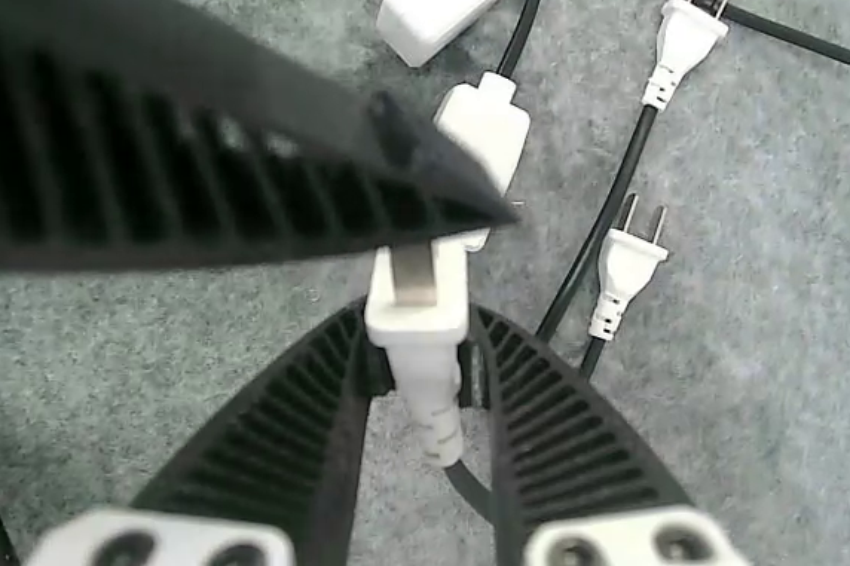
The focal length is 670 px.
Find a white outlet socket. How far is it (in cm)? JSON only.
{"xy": [483, 134], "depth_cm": 21.1}
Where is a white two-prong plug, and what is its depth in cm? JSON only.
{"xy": [418, 300], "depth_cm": 10.5}
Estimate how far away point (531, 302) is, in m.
0.238
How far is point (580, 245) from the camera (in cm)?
24.3
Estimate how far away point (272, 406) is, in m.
0.089
